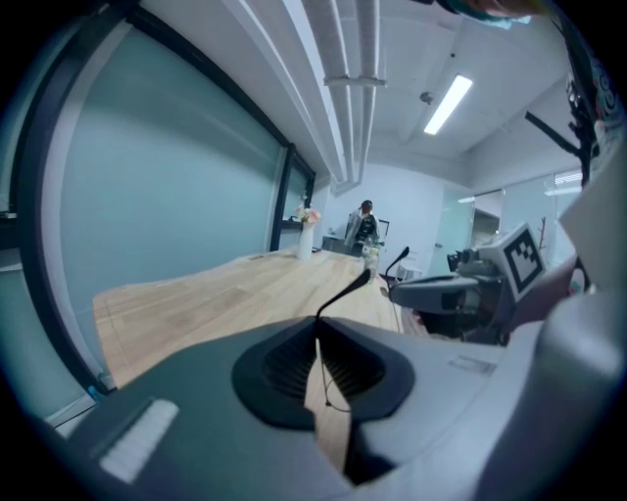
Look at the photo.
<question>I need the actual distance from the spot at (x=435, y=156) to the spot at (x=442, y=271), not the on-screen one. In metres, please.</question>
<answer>2.796 metres</answer>
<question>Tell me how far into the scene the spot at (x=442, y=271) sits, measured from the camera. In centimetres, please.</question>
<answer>285.2 centimetres</answer>
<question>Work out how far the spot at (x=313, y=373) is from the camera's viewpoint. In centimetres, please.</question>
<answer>20.7 centimetres</answer>
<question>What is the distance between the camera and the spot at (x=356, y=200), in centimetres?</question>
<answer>322.5 centimetres</answer>
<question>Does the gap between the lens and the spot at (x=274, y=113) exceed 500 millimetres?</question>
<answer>Yes</answer>
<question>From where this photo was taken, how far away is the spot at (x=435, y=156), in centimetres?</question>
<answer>265.7 centimetres</answer>
